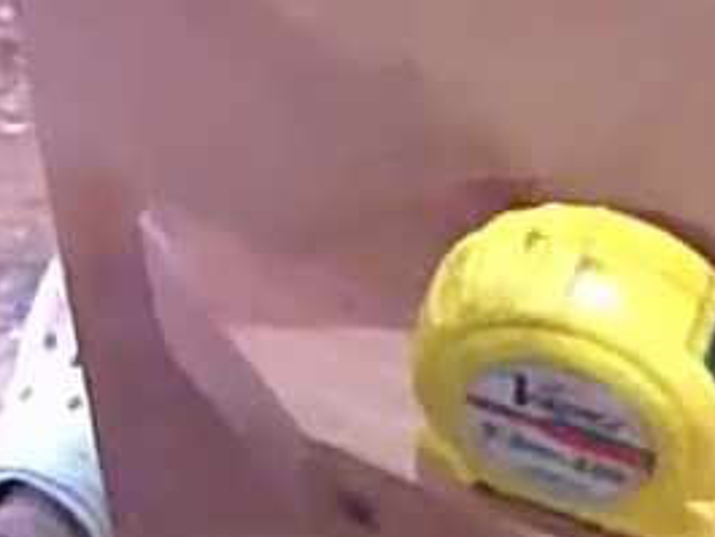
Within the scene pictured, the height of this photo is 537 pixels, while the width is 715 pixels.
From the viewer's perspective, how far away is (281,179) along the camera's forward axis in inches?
18.55

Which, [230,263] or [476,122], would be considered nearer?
[476,122]

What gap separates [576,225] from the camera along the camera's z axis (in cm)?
38.5

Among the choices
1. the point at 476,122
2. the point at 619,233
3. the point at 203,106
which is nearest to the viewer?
the point at 619,233

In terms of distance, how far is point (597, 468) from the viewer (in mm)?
396

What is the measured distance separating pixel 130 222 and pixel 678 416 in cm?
18.8

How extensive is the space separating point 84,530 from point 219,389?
0.26m

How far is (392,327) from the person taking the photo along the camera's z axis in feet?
1.53

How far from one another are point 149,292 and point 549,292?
160 mm

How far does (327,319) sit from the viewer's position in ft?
1.55

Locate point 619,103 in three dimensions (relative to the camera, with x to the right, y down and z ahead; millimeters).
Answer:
(59, -38, 405)

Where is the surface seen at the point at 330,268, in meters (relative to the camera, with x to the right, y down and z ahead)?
(-0.007, 0.000, 0.475)

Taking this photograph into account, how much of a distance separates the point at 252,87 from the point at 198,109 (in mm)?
21

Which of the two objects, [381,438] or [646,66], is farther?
[381,438]

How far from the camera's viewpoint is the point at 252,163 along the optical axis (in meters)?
0.47

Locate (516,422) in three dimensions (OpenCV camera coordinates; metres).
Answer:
(0.035, 0.034, 0.395)

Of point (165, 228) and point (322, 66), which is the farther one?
point (165, 228)

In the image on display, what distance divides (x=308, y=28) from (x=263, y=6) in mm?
13

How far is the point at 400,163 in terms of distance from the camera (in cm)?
44.9

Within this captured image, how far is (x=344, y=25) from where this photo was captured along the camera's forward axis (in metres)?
0.43

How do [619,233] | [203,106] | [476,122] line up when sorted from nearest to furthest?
[619,233]
[476,122]
[203,106]

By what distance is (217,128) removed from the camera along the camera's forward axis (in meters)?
0.48
